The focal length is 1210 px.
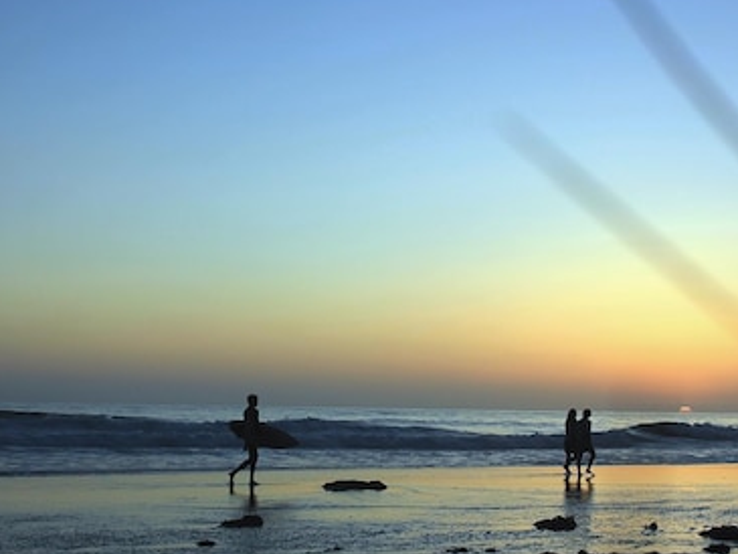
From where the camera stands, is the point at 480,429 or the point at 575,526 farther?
the point at 480,429

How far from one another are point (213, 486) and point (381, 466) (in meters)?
10.2

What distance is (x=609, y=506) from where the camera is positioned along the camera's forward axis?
21914 mm

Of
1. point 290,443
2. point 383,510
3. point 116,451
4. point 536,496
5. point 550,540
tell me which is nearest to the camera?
point 550,540

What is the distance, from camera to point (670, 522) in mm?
18884

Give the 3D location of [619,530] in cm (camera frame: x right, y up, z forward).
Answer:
(369, -374, 1762)

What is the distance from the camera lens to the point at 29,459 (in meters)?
33.3

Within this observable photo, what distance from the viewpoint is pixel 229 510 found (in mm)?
20235

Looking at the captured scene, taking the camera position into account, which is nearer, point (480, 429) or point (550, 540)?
point (550, 540)

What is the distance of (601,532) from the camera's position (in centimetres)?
1730

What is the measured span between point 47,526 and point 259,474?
12937 mm

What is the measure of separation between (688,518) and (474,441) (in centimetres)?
3078

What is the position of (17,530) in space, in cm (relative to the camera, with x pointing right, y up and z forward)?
(-483, -349, 1680)

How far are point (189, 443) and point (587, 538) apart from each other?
2698cm

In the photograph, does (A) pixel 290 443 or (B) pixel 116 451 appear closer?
(A) pixel 290 443

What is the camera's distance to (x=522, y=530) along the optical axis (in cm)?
1748

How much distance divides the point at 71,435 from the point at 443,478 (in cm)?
1710

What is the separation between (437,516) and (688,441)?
41362mm

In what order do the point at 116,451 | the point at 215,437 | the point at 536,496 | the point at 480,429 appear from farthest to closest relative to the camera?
the point at 480,429
the point at 215,437
the point at 116,451
the point at 536,496

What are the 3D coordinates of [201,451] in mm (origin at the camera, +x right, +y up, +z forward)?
(-5348, -5594, 38772)

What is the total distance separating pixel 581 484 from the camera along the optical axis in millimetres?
28201

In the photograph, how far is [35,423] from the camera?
148 feet

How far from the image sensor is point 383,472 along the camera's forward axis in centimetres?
3199
